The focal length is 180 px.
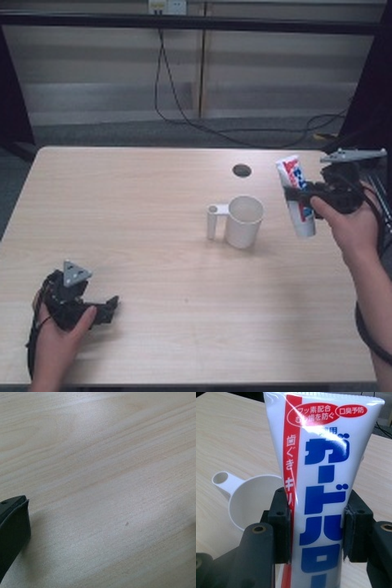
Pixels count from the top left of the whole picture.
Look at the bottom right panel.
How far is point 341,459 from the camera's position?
7.6 cm

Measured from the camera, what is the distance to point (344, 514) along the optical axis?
82 millimetres

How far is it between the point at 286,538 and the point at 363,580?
0.199 metres

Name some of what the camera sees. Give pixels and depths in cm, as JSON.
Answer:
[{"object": "toothpaste tube", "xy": [324, 474], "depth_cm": 7.7}]

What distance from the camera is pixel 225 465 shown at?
378 millimetres

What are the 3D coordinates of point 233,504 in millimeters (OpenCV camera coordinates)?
(-68, 17, 199)

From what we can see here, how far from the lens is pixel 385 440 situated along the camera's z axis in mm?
367

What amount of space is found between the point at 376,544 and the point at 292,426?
2.26 inches

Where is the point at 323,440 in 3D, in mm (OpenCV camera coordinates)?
(12, -21, 74)

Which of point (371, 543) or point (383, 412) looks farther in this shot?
point (383, 412)

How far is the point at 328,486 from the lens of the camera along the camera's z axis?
0.078 meters

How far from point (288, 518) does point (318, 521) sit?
0.047 ft

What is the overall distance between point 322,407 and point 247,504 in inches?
6.86

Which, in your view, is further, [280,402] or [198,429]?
[198,429]

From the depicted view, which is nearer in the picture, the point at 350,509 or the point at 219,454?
the point at 350,509

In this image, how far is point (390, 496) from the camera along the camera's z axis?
28.9 cm

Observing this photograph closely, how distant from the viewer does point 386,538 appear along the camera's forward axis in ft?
0.205

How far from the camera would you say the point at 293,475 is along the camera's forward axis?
0.078 m
